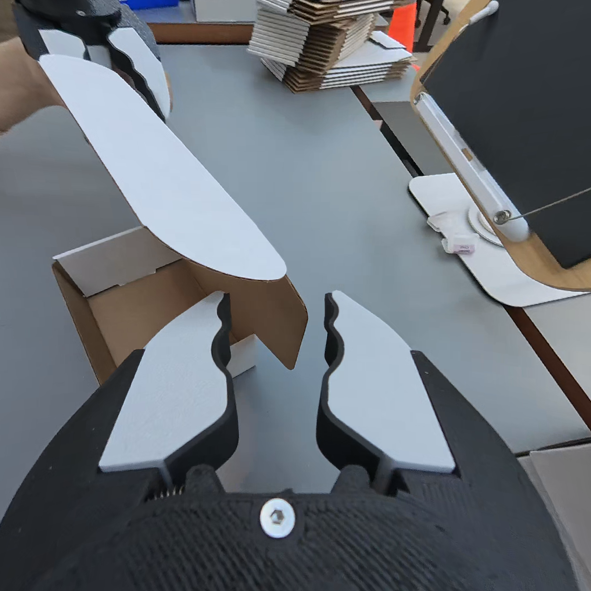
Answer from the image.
So how far away from us is pixel (502, 168) in this picture?
(1) 26.9 centimetres
(2) 47.4 centimetres
(3) 15.3 centimetres
Answer: 1
Depth estimate for the box at (138, 302), please.
(1) 132.7 centimetres
(2) 61.2 centimetres
(3) 28.3 centimetres
Answer: 3
40 centimetres — is pixel (239, 336) closer than that to the camera?
(1) Yes
(2) No
Answer: 1
How far is the box at (138, 302) away from pixel (218, 536)?
(1) 28.0 centimetres
(2) 12.9 centimetres
(3) 19.0 centimetres
Answer: 1
What distance separates pixel (144, 182) from the camera?
(1) 1.6 centimetres
(2) 12.1 centimetres
(3) 3.2 centimetres
(4) 6.2 centimetres
Answer: 2
How far off is pixel (351, 42) from whoever took this picture?
(1) 25.1 centimetres
(2) 58.9 centimetres
(3) 38.5 centimetres
Answer: 2
am i right that pixel (218, 536) is further from camera than pixel (63, 394)
(1) No
(2) Yes
Answer: 1
